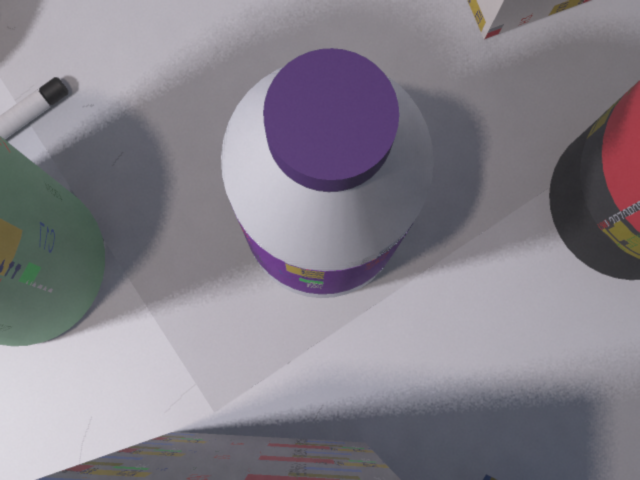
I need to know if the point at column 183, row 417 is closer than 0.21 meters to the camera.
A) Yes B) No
B
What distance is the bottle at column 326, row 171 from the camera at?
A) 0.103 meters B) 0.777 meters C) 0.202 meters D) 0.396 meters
C
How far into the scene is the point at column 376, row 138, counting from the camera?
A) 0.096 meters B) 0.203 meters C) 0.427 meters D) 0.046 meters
B
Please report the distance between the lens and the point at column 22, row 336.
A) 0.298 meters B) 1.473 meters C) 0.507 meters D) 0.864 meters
A
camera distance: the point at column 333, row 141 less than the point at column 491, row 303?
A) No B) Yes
B
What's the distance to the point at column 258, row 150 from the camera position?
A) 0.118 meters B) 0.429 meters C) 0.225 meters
C
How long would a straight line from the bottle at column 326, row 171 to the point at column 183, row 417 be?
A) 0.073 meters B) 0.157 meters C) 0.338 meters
B
